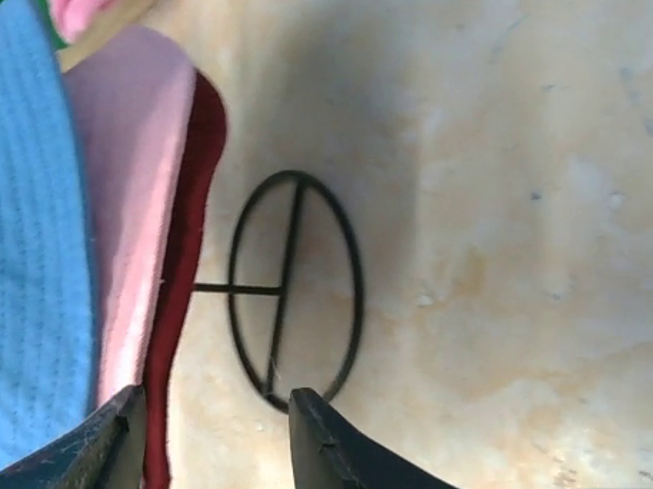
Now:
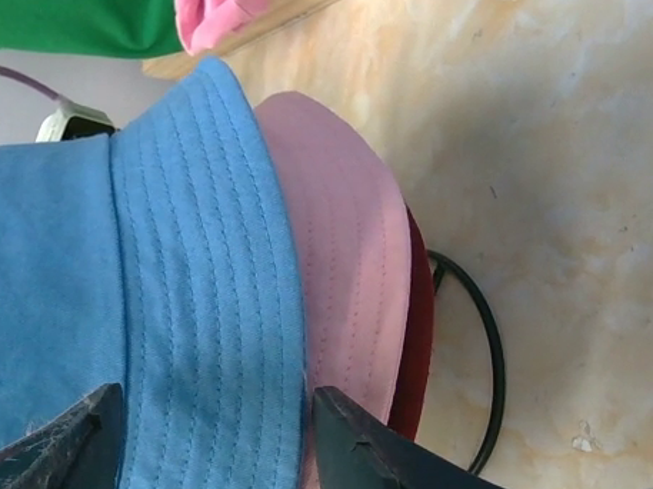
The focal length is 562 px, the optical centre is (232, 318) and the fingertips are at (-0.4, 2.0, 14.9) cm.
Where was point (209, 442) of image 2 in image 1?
[20, 303]
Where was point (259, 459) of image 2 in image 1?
[63, 308]
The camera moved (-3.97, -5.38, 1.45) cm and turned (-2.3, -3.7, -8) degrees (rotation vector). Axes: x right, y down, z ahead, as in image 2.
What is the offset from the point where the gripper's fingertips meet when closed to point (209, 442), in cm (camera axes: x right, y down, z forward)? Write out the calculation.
In image 1: (20, 303)
Lens distortion: small
Corrected for the turn = (20, 303) rotated by (2.3, 3.7, 8) degrees = (65, 255)
Parallax in y = 255 - 442 = -187 px
Pixels from centre = 255 - 318 = -63 px
Depth = (focal length · move down - pixels from centre · move ahead) / parallax = (562 · (-5.38) - (-63) · 1.45) / (-187) = (-3023.56 - (-91.35)) / (-187) = -2932.21 / (-187) = 15.7 cm
Right of the camera = (x - centre x) · depth / focal length = (209 - 232) · 15.7 / 562 = -0.6 cm
Down from the camera = (y - centre y) · depth / focal length = (442 - 318) · 15.7 / 562 = 3.5 cm
From the fingertips = (right, down, depth) - fingertips = (-0.6, 3.5, 15.7) - (-0.4, 2.0, 14.9) = (-0.2, 1.5, 0.8) cm
Between the fingers? maybe
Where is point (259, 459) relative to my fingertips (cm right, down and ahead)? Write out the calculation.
In image 1: (63, 308)
Lens distortion: small
Corrected for the turn = (63, 308) rotated by (2.3, 3.7, 8) degrees = (106, 265)
Parallax in y = 265 - 459 = -194 px
Pixels from centre = 265 - 318 = -53 px
Depth = (focal length · move down - pixels from centre · move ahead) / parallax = (562 · (-5.38) - (-53) · 1.45) / (-194) = (-3023.56 - (-76.85)) / (-194) = -2946.71 / (-194) = 15.2 cm
Right of the camera = (x - centre x) · depth / focal length = (259 - 232) · 15.2 / 562 = 0.7 cm
Down from the camera = (y - centre y) · depth / focal length = (459 - 318) · 15.2 / 562 = 3.8 cm
From the fingertips = (right, down, depth) - fingertips = (0.7, 3.8, 15.2) - (-0.4, 2.0, 14.9) = (1.1, 1.8, 0.3) cm
Between the fingers? maybe
